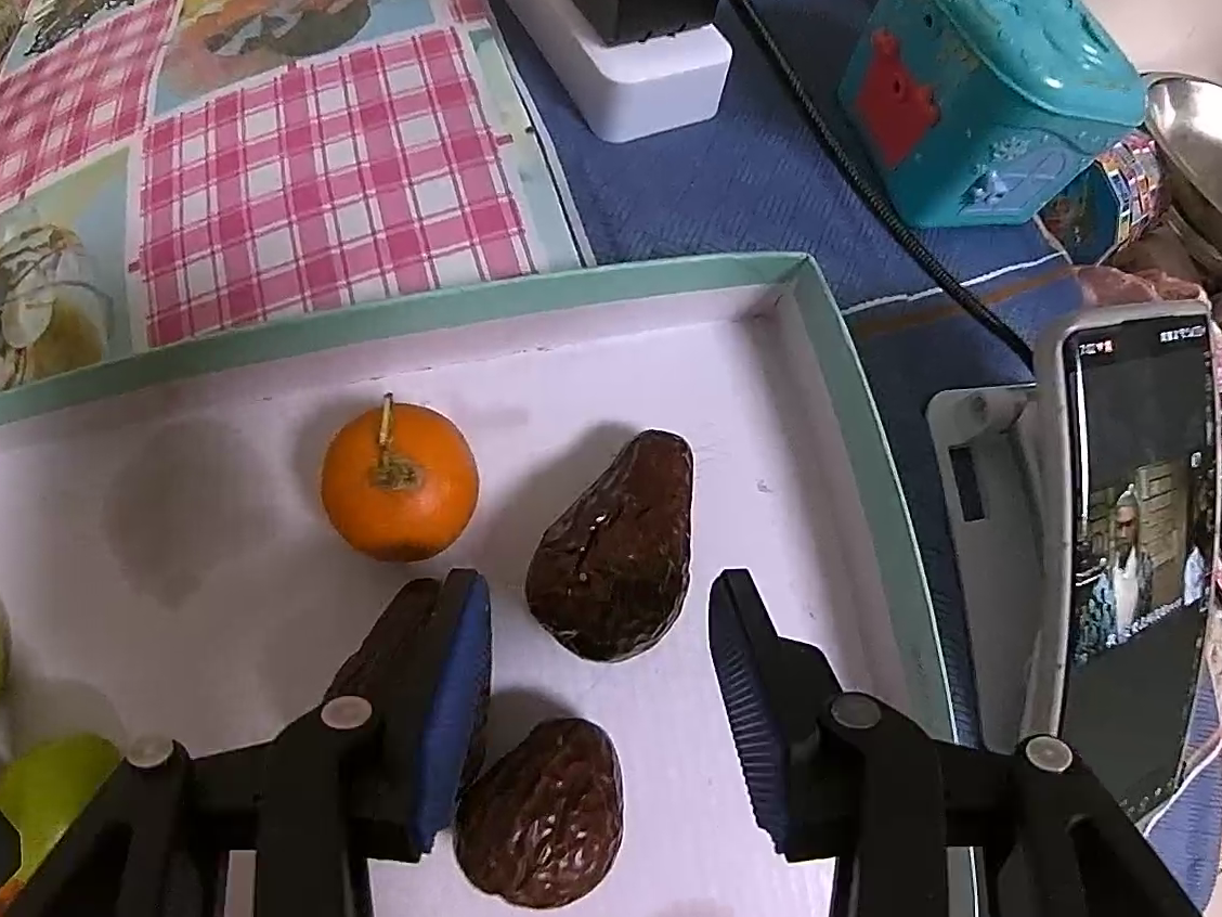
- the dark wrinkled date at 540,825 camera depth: 110 mm.
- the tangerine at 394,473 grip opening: 34 mm.
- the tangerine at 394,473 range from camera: 130 mm.
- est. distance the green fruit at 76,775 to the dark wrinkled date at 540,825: 113 mm.
